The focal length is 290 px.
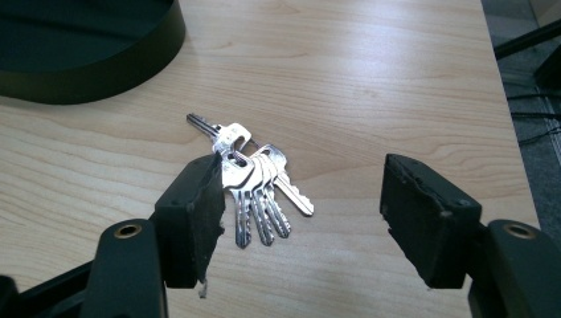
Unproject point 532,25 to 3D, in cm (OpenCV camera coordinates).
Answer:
(111.9, -58.8, 126.9)

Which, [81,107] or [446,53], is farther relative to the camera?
[446,53]

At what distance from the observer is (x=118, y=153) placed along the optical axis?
0.595 feet

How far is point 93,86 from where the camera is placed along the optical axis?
19.8 centimetres

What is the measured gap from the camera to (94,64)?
0.186 m

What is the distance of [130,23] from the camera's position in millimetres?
259

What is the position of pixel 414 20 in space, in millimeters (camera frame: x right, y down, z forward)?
(123, -126, 261)

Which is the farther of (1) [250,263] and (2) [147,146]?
(2) [147,146]

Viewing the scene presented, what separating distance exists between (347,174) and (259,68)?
0.111 metres

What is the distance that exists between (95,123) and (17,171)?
51 millimetres

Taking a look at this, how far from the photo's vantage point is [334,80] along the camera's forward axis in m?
0.217

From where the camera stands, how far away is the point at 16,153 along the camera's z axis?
0.182 meters

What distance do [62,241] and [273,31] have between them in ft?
0.709

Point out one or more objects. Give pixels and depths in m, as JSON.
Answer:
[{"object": "keys", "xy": [256, 182], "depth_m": 0.165}]

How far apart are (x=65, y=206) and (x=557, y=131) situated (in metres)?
1.358

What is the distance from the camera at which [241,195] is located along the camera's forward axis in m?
0.161

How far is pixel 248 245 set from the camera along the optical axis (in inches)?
5.82

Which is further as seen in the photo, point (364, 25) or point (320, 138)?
point (364, 25)
